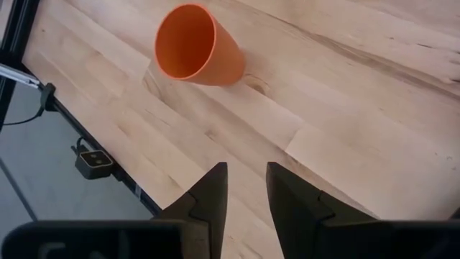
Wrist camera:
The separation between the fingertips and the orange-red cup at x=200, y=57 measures 242 mm.
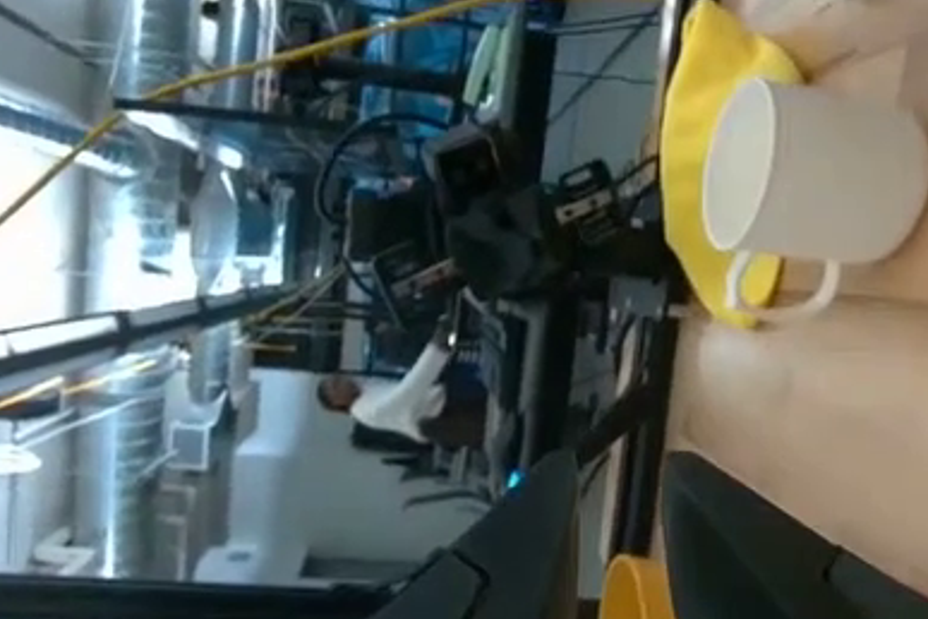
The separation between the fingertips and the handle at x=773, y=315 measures 406 mm.
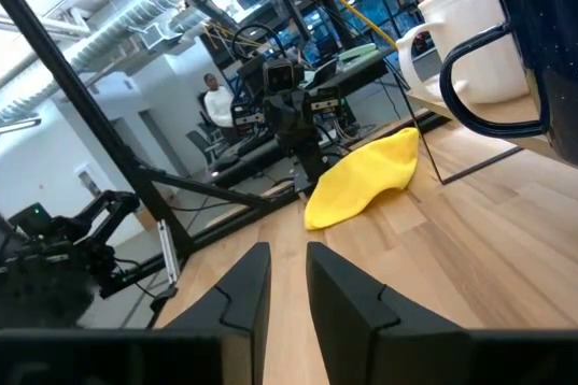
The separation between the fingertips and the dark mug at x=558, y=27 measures 137 mm.
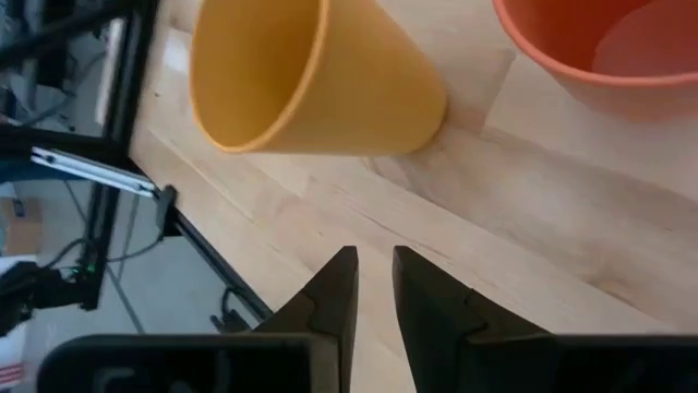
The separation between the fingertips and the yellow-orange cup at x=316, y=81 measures 60 mm.
